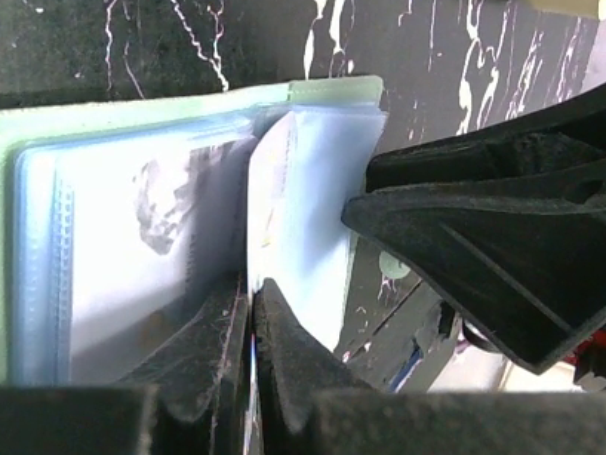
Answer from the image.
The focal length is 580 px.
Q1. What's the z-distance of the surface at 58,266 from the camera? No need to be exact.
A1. 11 cm.

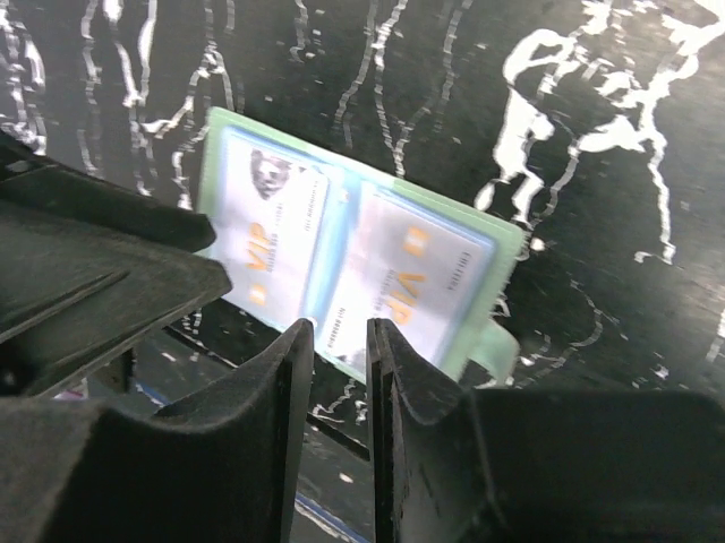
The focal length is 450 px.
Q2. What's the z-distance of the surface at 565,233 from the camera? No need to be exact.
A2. 17 cm.

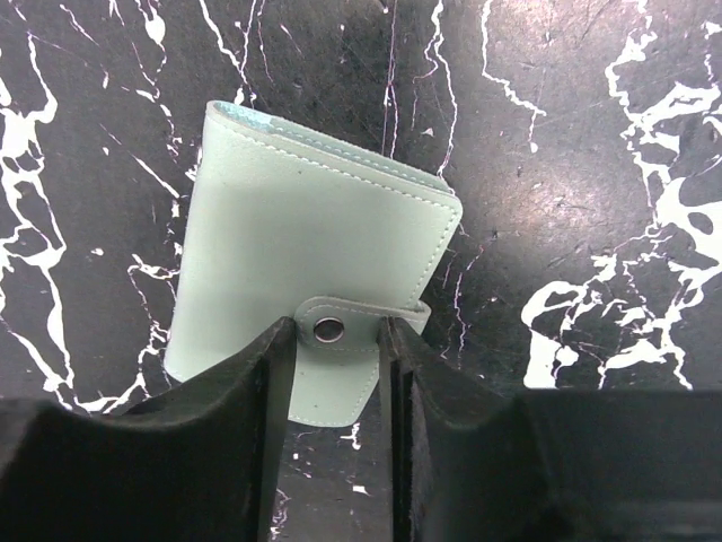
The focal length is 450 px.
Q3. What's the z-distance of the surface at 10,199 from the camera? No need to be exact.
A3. 16 cm.

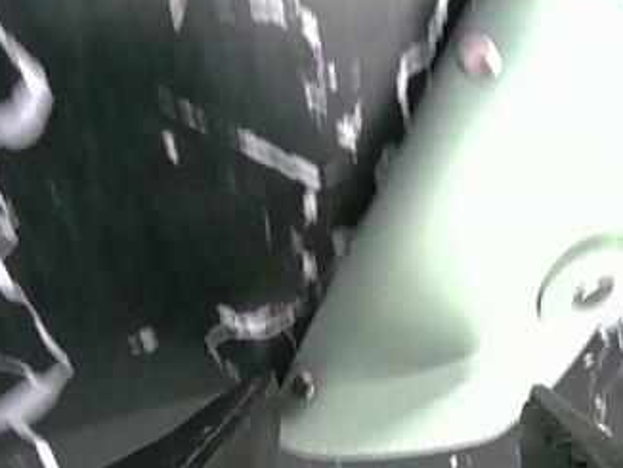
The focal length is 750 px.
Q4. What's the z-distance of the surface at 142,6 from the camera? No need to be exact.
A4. 10 cm.

